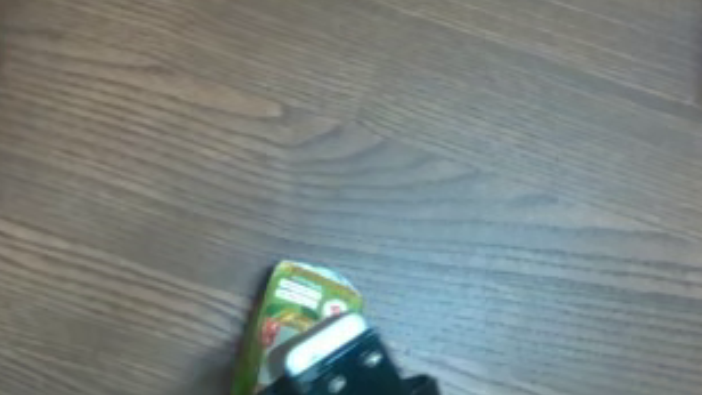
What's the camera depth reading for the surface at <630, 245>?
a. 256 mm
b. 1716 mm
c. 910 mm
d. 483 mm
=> d
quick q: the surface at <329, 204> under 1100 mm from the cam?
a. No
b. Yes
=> b
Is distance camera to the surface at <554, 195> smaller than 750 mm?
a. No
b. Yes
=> b
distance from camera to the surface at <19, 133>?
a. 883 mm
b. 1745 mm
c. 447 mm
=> c
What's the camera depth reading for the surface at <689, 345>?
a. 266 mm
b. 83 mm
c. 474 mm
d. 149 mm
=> c
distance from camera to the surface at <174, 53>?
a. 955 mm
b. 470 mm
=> b
